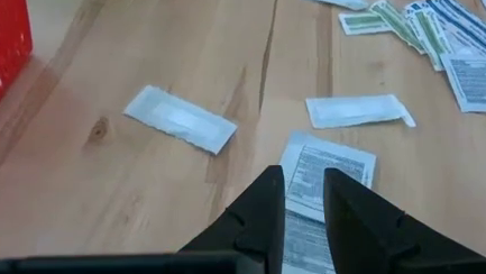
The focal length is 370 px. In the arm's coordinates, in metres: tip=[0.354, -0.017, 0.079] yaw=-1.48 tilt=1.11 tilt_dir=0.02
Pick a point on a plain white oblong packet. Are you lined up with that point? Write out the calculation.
Plain white oblong packet: at (162, 110)
Going straight down, the gripper lands at: (275, 270)
Gap right in the image ~ -0.066 m
Gap up in the image ~ 0.083 m
Image right, in the arm's axes = (cos(yaw), sin(yaw)) = (cos(-1.48), sin(-1.48)) = (0.091, -0.996)
Image up, in the arm's axes = (-sin(yaw), cos(yaw)) = (0.996, 0.091)
Move = gap right * image right + gap up * image up = -0.066 * (0.091, -0.996) + 0.083 * (0.996, 0.091) = (0.077, 0.073) m
New position = tip + move = (0.354, -0.017) + (0.077, 0.073) = (0.431, 0.056) m
Length of the move = sqrt(0.077**2 + 0.073**2) = 0.106 m
Lined up (within 0.02 m)? 0.106 >= 0.02, so no
